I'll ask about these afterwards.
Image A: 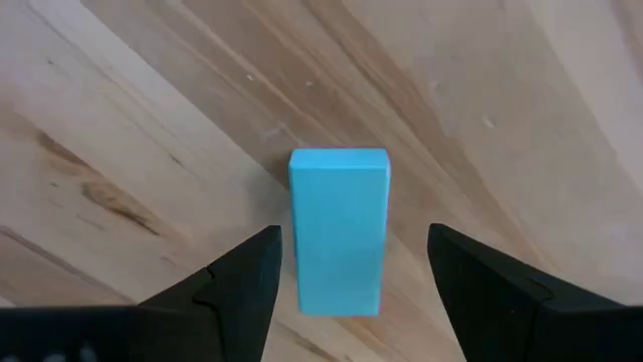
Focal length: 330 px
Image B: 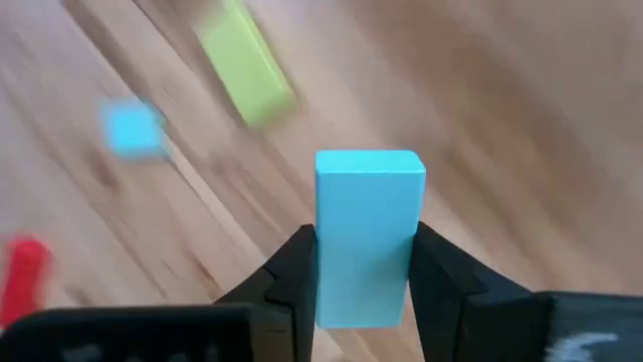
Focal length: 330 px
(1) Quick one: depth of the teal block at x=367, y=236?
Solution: approx. 93 mm
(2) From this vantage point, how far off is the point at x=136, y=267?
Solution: approx. 244 mm
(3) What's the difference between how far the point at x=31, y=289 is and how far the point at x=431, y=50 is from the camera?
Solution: approx. 117 mm
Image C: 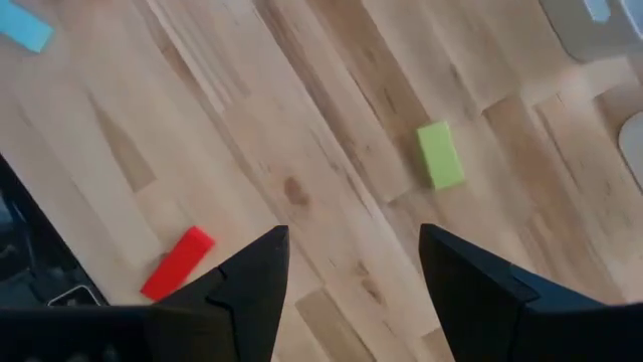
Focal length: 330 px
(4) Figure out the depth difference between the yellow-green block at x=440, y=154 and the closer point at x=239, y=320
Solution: approx. 244 mm
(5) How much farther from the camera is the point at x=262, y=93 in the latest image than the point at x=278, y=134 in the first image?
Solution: 220 mm
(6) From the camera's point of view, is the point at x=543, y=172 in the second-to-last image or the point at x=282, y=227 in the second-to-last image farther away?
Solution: the point at x=282, y=227 in the second-to-last image
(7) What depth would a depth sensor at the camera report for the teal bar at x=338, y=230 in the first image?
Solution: approx. 103 mm
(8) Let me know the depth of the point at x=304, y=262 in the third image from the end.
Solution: approx. 107 mm
